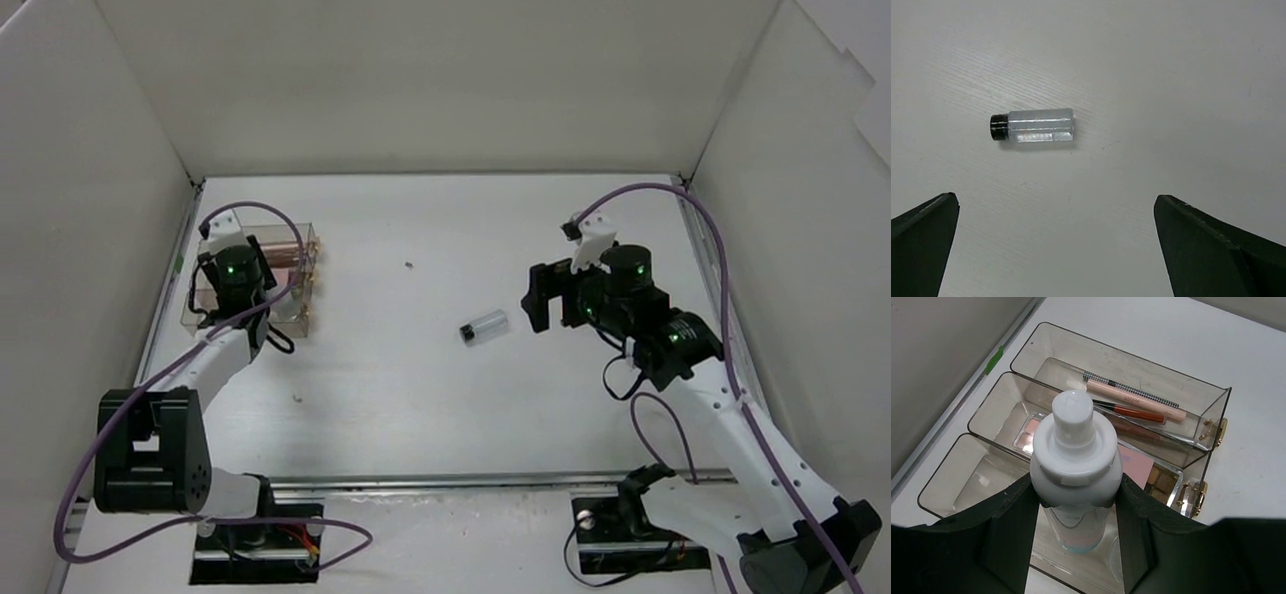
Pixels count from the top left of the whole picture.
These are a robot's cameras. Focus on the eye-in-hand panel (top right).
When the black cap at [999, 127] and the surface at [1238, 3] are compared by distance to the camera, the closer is the black cap at [999, 127].
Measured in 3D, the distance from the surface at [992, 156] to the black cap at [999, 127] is 1.7 inches.
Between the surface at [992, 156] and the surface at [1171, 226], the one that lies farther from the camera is the surface at [992, 156].
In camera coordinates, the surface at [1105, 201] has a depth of 14.6 inches.
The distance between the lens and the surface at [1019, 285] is 13.9 inches.
